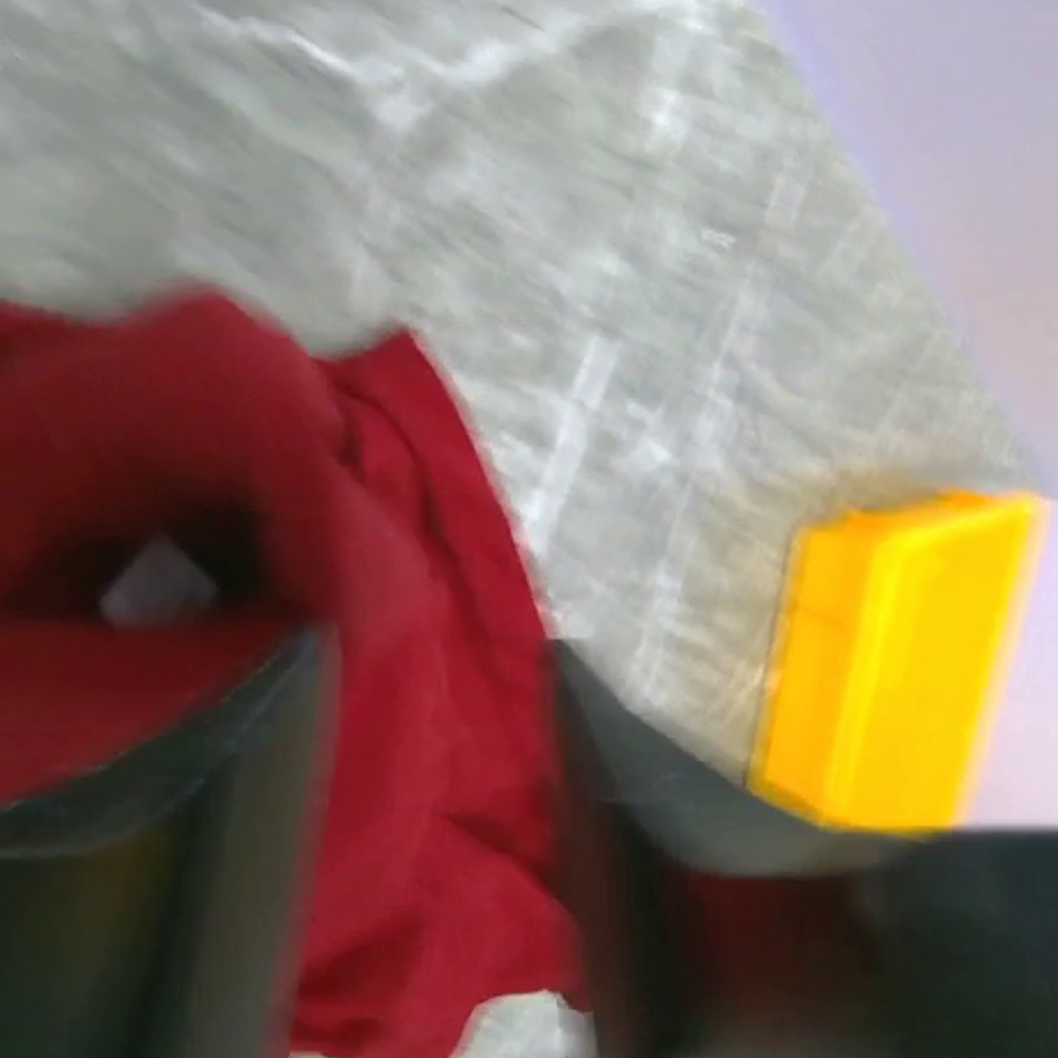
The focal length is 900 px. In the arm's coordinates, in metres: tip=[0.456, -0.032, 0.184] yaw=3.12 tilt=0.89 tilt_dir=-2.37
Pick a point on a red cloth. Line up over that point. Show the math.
Red cloth: pixel (180, 419)
Spot straight below the gripper: (124, 496)
Gap right in the picture ~ 0.013 m
Gap up in the picture ~ 0.021 m
Picture right, in the arm's axes = (cos(yaw), sin(yaw)) = (cos(3.12), sin(3.12)) = (-1.000, 0.022)
Picture up, in the arm's axes = (-sin(yaw), cos(yaw)) = (-0.022, -1.000)
Move = gap right * picture right + gap up * picture up = 0.013 * (-1.000, 0.022) + 0.021 * (-0.022, -1.000) = (-0.013, -0.021) m
New position = tip + move = (0.456, -0.032) + (-0.013, -0.021) = (0.443, -0.053) m
Length of the move = sqrt((-0.013)**2 + (-0.021)**2) = 0.025 m
Lined up before moving (within 0.02 m)? 0.025 >= 0.02, so no
